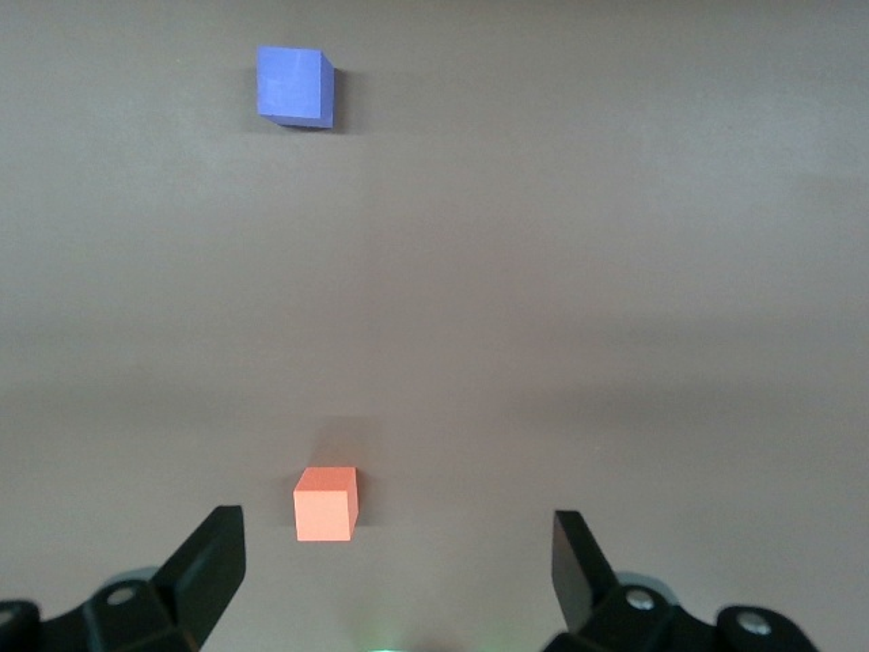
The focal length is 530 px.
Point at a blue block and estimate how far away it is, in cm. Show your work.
Location: (293, 78)
Endpoints: (258, 86), (333, 86)
Size in pixels = 333 − 258 = 75 px
Actual size ≈ 7.1 cm
Distance from the camera = focal length × actual size / size in pixels = 530 × 7.1 / 75 = 50.2 cm
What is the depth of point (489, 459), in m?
0.636
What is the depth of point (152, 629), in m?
0.097
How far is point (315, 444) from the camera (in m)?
0.633
